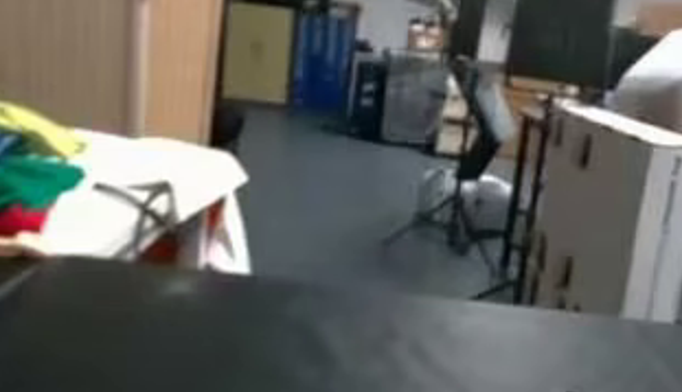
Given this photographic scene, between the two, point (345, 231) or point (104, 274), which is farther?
point (345, 231)

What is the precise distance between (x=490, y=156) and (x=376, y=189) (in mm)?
977

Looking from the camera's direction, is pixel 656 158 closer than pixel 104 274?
No

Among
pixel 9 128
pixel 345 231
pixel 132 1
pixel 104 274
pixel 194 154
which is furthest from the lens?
pixel 345 231

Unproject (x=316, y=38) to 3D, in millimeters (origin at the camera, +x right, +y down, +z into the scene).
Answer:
(-218, -1537, 7239)

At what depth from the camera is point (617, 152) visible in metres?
1.45

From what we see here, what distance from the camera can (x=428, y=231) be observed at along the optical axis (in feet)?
12.76

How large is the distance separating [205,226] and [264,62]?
633.2cm

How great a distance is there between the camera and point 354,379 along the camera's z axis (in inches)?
19.05

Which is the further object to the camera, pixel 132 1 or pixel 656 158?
pixel 132 1

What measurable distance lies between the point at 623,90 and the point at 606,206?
63.25 inches

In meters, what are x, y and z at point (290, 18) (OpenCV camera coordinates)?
(-0.473, -1.723, 7.242)

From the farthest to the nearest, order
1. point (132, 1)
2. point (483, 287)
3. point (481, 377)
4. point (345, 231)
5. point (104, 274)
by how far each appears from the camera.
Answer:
point (345, 231) > point (483, 287) > point (132, 1) > point (104, 274) > point (481, 377)

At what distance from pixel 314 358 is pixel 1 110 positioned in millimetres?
456

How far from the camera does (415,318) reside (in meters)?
0.59

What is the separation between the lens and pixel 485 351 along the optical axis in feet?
1.77

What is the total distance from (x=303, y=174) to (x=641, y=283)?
3.67 meters

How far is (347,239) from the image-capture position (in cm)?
361.9

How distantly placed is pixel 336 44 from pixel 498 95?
141.82 inches

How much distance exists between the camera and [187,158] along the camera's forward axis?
1.13m

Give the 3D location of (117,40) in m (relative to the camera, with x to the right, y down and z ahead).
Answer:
(-0.620, -0.432, 2.113)

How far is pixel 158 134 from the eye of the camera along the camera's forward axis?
7.823ft

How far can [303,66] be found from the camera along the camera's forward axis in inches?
288.17
